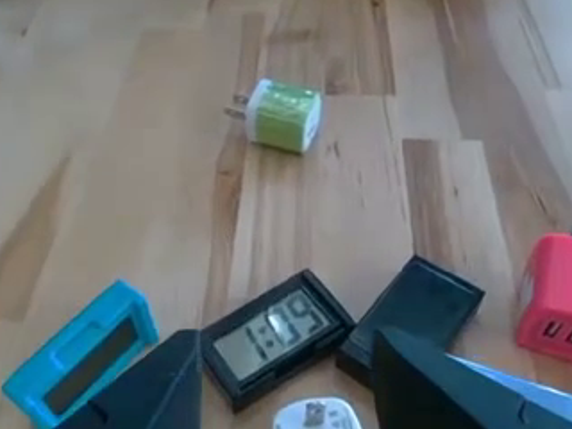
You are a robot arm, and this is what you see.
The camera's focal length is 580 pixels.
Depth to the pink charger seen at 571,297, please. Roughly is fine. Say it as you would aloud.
twenty-three centimetres
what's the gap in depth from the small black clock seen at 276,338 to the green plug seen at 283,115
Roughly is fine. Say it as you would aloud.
eight centimetres
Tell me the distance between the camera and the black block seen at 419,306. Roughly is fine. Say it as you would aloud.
twenty-five centimetres
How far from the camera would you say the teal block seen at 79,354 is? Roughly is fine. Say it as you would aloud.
twenty-two centimetres
